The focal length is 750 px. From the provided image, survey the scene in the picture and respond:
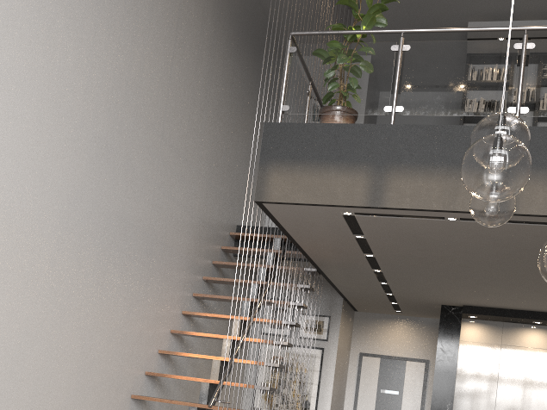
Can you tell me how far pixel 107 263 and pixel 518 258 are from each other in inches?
133

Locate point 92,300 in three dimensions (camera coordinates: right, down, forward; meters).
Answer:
(-1.39, 0.72, 5.68)

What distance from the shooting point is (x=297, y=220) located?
6.01 meters

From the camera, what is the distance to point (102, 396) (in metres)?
5.87

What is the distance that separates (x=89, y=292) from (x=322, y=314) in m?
4.81

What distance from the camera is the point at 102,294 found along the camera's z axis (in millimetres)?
5827

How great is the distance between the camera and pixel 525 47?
5.51 metres

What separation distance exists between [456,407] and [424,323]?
1664mm

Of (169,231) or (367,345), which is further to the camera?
(367,345)

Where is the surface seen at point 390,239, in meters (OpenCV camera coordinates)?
(0.95, 0.28, 6.27)

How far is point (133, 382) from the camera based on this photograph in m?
6.44

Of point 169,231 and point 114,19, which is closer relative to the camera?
point 114,19

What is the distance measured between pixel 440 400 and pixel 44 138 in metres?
6.10

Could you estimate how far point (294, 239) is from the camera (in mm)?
6732

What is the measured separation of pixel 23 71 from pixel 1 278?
128cm

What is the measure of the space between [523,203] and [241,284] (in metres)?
3.67

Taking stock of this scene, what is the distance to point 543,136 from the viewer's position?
524cm

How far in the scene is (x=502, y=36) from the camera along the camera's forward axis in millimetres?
9400

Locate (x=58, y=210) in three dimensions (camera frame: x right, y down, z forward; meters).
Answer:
(-1.48, 0.03, 5.17)

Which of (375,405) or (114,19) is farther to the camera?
(375,405)

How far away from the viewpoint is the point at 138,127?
6.38 metres

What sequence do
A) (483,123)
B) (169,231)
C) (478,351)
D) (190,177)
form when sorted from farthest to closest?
1. (478,351)
2. (190,177)
3. (169,231)
4. (483,123)

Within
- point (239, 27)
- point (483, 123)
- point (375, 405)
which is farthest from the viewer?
point (375, 405)
